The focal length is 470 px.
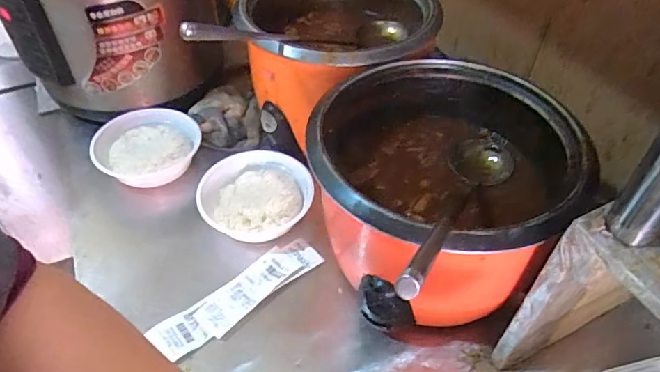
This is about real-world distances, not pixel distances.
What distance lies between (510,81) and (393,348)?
33.8 cm

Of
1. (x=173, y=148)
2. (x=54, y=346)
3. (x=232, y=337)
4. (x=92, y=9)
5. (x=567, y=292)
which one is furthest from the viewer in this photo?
(x=173, y=148)

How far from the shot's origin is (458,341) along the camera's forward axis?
55.6 centimetres

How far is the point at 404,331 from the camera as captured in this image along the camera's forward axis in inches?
22.26

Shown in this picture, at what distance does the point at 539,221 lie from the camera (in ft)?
1.333

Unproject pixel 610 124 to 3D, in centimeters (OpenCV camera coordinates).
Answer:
(38.3, -8.4, 63.8)

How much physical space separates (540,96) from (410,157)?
155 mm

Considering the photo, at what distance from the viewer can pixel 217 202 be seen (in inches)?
25.71

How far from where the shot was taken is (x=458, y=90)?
22.39 inches

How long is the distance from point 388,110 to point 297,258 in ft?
0.749

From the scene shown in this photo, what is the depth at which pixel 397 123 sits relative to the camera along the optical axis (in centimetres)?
56.9

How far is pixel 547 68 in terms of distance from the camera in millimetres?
720

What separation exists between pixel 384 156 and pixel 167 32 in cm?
37.2

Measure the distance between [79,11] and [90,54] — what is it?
0.209 feet

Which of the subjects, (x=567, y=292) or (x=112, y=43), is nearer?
(x=567, y=292)

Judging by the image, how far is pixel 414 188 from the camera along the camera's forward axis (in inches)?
20.85

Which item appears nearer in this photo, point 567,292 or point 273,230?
point 567,292

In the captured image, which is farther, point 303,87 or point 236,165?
point 236,165

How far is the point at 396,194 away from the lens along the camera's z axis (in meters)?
0.527

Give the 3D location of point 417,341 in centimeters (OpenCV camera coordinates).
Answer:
(10.4, 18.6, 55.9)

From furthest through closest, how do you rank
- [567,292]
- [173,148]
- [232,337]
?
[173,148] → [232,337] → [567,292]

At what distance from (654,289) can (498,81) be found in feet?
0.987

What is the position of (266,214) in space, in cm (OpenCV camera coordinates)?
(-8.5, 3.9, 62.8)
